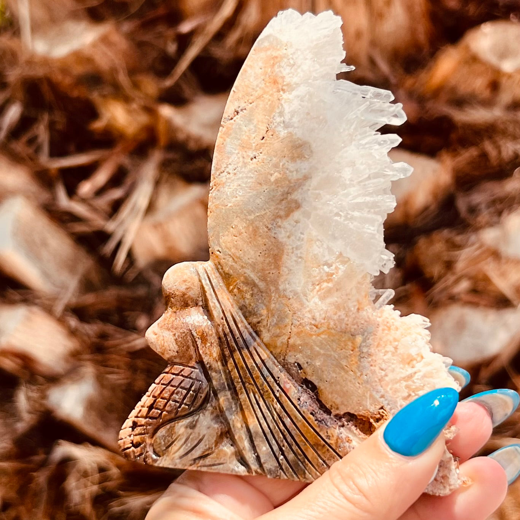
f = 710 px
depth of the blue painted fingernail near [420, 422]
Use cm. approx. 18.3 centimetres
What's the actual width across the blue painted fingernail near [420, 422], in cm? approx. 1.1 centimetres
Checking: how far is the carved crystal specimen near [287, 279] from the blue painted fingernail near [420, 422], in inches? approx. 2.1 inches
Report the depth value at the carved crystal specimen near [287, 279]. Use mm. approx. 202 millimetres
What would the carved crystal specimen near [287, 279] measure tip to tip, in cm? approx. 13.1 centimetres
